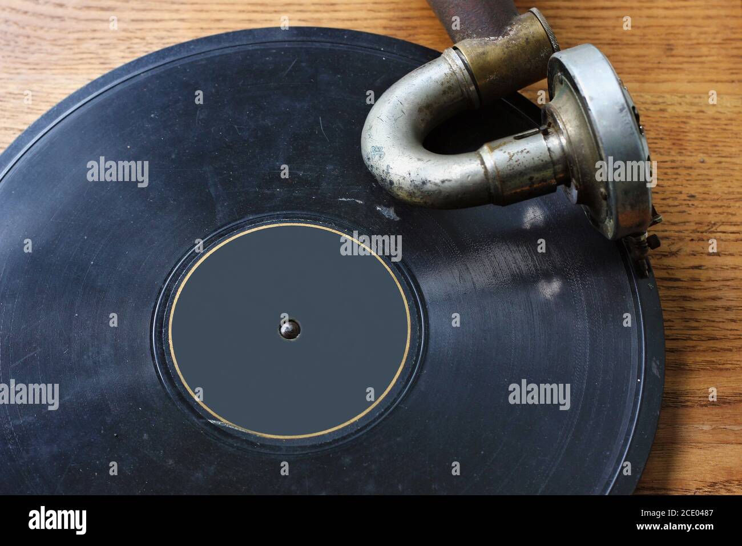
To fit around the curved metal tube @ column 442, row 103, the fingers should spread 54 mm.
